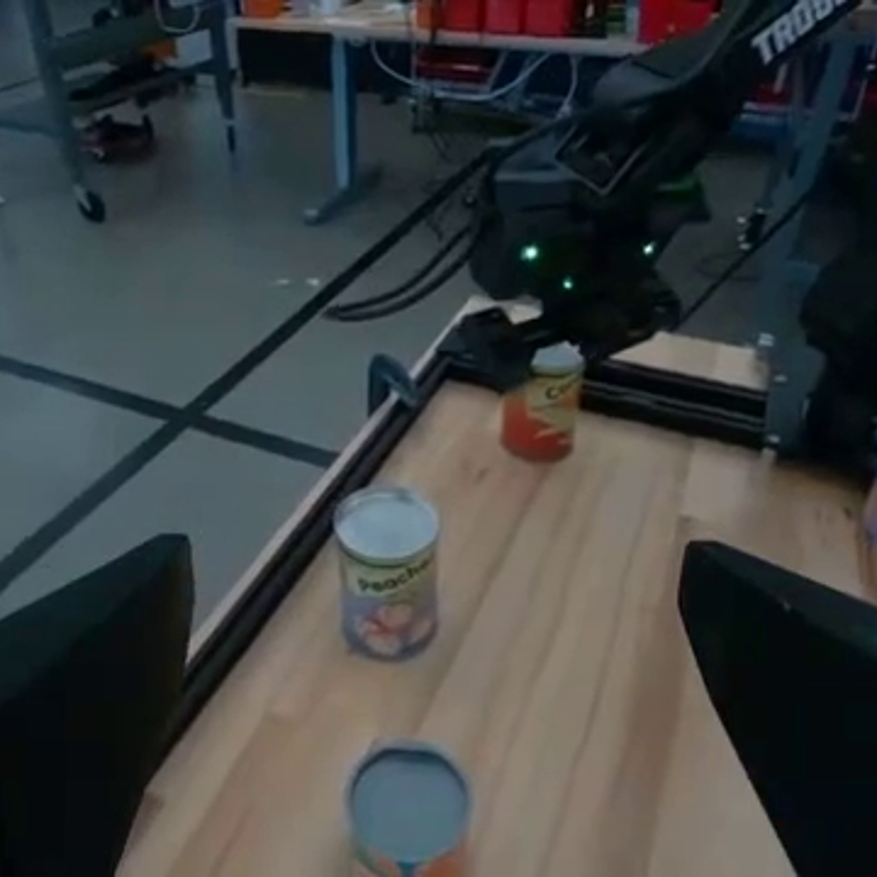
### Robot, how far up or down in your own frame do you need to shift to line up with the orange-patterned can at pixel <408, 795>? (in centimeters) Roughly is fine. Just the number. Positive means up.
-25

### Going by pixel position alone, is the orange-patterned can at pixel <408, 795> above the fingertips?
no

